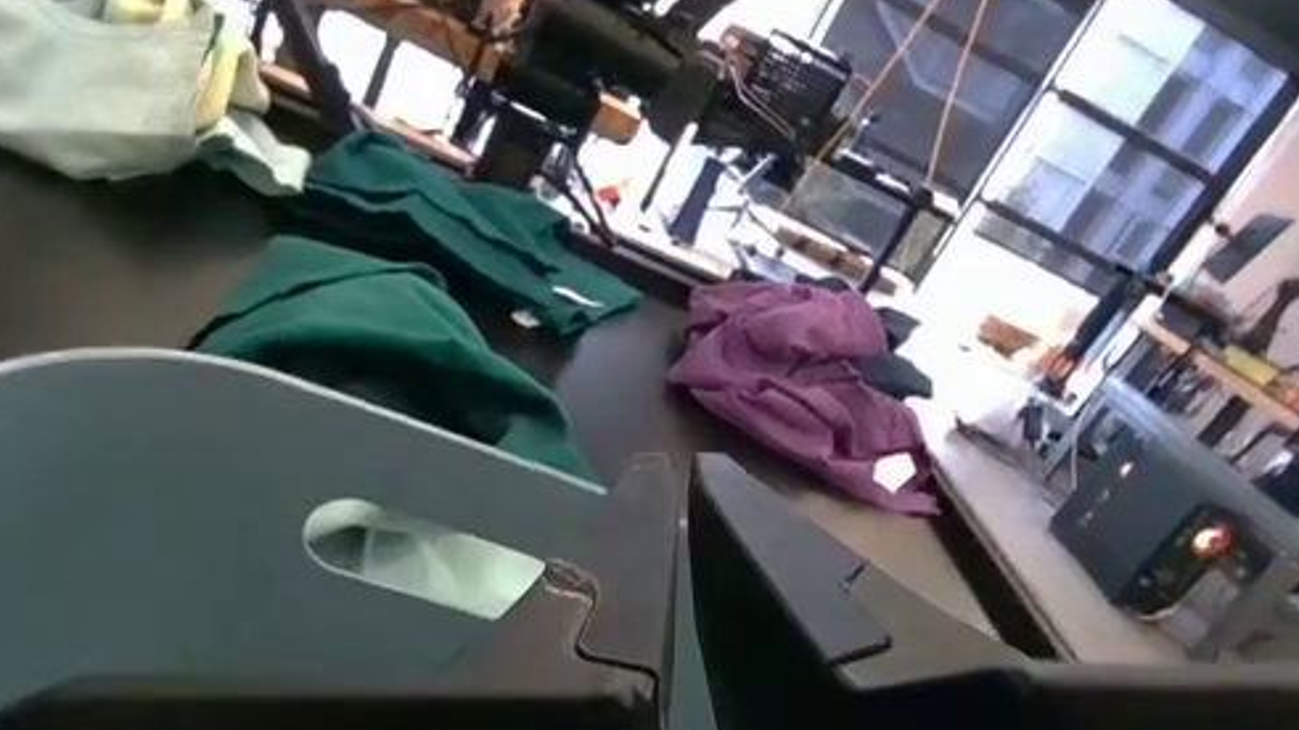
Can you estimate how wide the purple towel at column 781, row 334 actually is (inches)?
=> About 7.9 inches
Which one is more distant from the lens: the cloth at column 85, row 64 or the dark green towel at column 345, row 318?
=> The cloth
